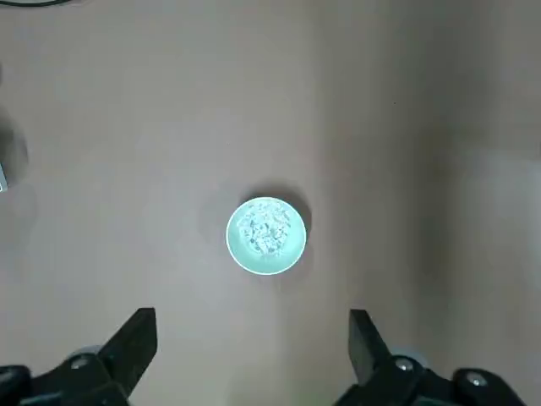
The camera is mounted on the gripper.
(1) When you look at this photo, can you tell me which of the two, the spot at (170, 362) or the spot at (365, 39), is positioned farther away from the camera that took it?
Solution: the spot at (170, 362)
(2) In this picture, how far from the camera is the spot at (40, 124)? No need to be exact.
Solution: ~59 centimeters
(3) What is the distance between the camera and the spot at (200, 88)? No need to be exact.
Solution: ~57 centimeters
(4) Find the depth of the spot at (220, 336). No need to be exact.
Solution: ~63 centimeters
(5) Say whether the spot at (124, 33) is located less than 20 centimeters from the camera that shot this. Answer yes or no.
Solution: no
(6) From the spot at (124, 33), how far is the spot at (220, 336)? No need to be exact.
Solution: ~57 centimeters
